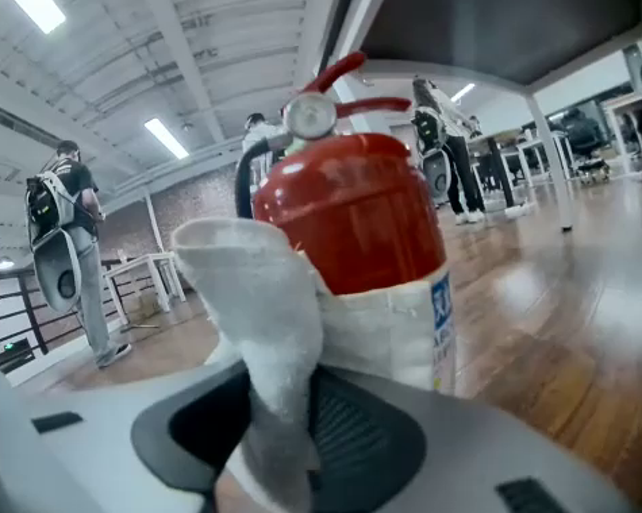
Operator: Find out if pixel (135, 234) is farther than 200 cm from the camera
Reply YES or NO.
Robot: YES
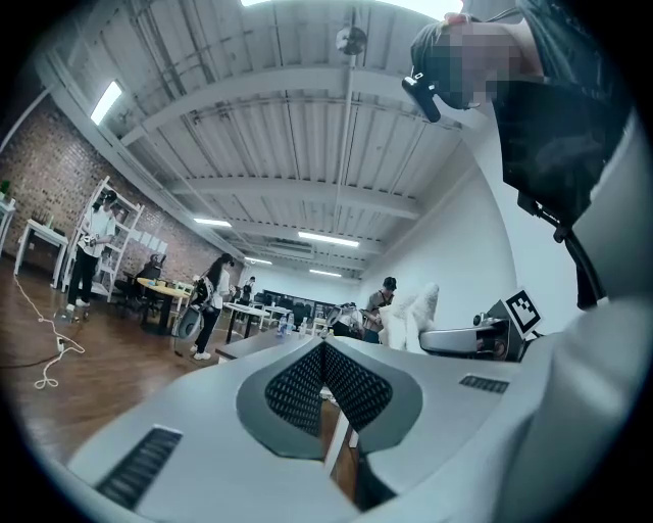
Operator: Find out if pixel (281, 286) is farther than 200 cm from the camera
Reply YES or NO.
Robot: YES
